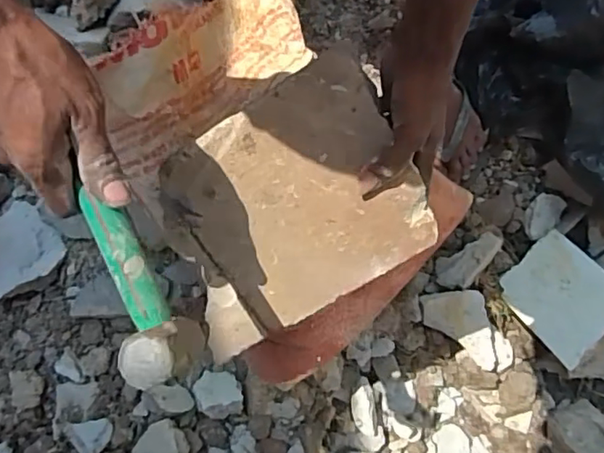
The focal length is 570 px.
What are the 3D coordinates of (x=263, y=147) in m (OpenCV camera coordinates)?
(-0.034, -0.070, 0.505)

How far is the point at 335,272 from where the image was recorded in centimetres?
54.0

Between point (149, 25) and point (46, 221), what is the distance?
443mm

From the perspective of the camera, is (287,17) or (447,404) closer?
(287,17)

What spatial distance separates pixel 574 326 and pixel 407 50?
53.5 centimetres

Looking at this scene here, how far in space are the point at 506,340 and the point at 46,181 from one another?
766 millimetres

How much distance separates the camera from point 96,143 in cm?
36.6

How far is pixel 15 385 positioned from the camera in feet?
2.586

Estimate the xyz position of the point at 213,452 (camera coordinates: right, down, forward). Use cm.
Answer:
(-11.9, 30.7, 77.0)

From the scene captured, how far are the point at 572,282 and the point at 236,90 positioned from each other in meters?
0.562

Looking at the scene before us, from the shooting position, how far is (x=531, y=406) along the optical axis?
2.954ft

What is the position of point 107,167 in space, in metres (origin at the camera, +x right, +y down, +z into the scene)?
(-0.126, -0.038, 0.372)

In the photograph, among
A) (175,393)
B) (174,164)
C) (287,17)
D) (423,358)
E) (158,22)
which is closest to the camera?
(174,164)

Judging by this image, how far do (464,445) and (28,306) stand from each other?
716mm

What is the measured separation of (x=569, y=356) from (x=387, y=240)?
1.437 feet

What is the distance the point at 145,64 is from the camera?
57.1cm

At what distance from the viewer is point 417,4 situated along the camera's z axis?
46.2 cm

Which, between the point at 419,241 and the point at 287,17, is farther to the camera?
the point at 287,17

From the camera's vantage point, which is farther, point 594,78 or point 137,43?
point 594,78

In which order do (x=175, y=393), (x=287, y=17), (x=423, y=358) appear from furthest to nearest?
1. (x=423, y=358)
2. (x=175, y=393)
3. (x=287, y=17)

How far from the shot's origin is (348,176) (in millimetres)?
508

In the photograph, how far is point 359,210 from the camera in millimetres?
519

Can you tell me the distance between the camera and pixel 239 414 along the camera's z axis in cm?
79.3
